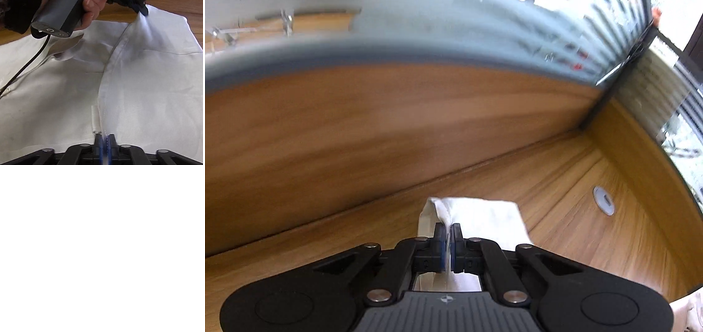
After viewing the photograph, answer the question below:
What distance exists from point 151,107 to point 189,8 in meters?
0.36

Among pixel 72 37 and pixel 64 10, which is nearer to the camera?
pixel 64 10

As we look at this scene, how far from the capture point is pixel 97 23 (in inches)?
12.12

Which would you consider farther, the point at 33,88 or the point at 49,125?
the point at 33,88

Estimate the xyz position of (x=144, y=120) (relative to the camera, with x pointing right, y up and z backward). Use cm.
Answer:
(4.7, -4.2, -18.1)

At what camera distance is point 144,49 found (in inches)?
10.30

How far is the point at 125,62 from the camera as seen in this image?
0.793ft

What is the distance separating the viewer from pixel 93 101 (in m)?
0.20

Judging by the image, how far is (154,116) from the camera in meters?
0.18

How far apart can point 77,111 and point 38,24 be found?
104 mm

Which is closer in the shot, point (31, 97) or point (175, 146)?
point (175, 146)

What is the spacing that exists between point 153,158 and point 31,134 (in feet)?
0.46

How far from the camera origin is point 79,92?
209 mm

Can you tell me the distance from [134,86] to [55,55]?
131 millimetres

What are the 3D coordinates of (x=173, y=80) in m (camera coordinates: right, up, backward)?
(0.097, 0.004, -0.218)

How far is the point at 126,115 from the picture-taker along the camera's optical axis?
187 millimetres

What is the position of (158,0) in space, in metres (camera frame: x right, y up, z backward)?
(0.141, 0.212, -0.384)

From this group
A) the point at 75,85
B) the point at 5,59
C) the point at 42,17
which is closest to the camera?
the point at 42,17

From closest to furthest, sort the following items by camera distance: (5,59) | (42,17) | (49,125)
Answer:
(42,17)
(49,125)
(5,59)

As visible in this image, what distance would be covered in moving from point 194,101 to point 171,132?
57 millimetres

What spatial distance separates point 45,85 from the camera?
0.722 feet

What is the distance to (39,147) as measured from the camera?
0.531 ft

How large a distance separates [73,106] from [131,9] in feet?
0.96
